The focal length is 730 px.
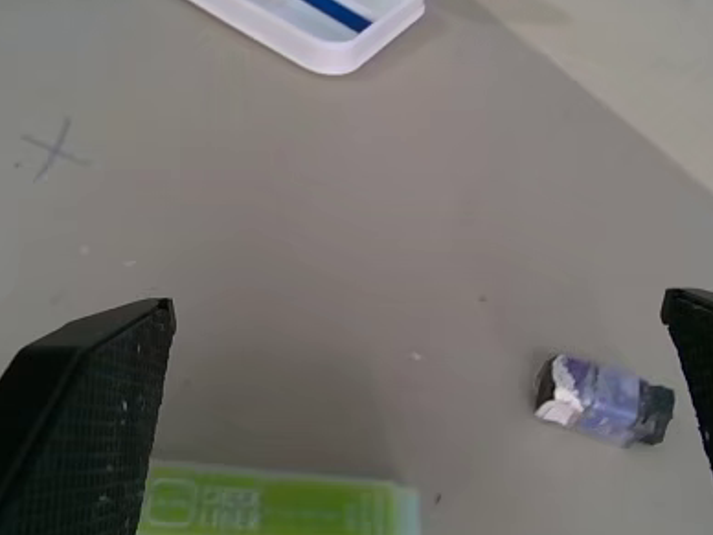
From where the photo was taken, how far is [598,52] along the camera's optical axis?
0.35 meters

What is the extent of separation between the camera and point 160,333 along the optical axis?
99 millimetres

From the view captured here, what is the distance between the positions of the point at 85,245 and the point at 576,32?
0.26 metres

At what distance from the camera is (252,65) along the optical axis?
296mm

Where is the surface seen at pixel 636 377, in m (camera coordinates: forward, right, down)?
(0.217, 0.085, 0.033)

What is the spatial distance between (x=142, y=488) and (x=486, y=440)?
14.1cm

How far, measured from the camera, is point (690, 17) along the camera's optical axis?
39.2 centimetres

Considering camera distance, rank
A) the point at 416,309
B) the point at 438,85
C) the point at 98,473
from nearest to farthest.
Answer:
the point at 98,473 → the point at 416,309 → the point at 438,85

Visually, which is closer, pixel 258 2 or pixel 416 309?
pixel 416 309

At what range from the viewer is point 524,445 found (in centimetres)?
21.5

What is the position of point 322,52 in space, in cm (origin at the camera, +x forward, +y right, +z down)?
(29.4, -1.4, -8.8)

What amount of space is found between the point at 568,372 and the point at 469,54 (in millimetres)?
173

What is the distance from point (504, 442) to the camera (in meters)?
0.21

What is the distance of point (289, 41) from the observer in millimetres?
297

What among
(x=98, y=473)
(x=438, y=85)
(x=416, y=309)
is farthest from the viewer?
(x=438, y=85)

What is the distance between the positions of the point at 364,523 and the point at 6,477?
13.0cm

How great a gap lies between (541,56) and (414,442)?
0.21m

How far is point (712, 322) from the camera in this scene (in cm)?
9.0

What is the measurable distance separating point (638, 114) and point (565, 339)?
0.455 ft

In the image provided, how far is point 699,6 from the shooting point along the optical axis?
0.40 m

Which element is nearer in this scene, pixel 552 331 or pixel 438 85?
pixel 552 331

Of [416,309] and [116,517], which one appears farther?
[416,309]

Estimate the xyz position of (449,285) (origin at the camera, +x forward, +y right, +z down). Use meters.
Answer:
(0.248, 0.032, 0.006)
